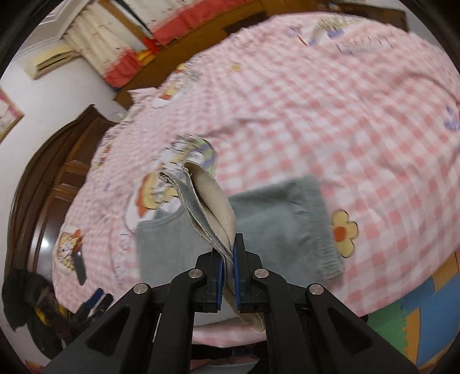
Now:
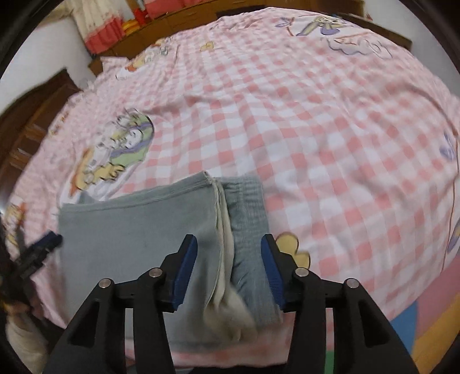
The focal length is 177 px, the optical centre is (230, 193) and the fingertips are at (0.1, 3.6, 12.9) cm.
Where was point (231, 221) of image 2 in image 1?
[300, 207]
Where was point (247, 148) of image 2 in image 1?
[300, 156]
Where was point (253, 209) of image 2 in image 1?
[316, 196]
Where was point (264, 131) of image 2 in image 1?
[310, 140]
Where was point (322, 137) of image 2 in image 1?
[351, 137]
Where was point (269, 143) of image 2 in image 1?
[315, 149]
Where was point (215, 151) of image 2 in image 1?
[276, 161]
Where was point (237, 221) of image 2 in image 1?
[304, 207]
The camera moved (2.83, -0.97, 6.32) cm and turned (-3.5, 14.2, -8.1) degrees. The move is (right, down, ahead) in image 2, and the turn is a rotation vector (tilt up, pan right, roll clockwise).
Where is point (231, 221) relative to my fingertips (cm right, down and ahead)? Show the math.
Match in image 1: (300, 207)
Lens distortion: too large to triangulate
Depth by eye ≈ 13.9 cm
Right of the camera = (x - centre x) * depth / focal length = (231 - 230) * 13.9 / 177 = 0.1 cm
Down from the camera = (y - centre y) * depth / focal length = (221 - 193) * 13.9 / 177 = 2.2 cm
From the fingertips = (right, down, depth) - fingertips = (0.1, 2.2, 13.9) - (0.1, 3.6, 12.9) = (0.0, -1.4, 1.0) cm
Would closing now pinch that exact spot? maybe
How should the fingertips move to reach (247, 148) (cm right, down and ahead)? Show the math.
Match in image 1: (300, 156)
Lens distortion: too large to triangulate
Depth by eye ≈ 18.3 cm
Right of the camera = (x - centre x) * depth / focal length = (247 - 230) * 18.3 / 177 = 1.8 cm
Down from the camera = (y - centre y) * depth / focal length = (148 - 193) * 18.3 / 177 = -4.7 cm
From the fingertips = (right, down, depth) - fingertips = (1.8, -4.7, 18.3) - (0.1, 3.6, 12.9) = (1.7, -8.3, 5.4) cm
Would closing now pinch that exact spot? no
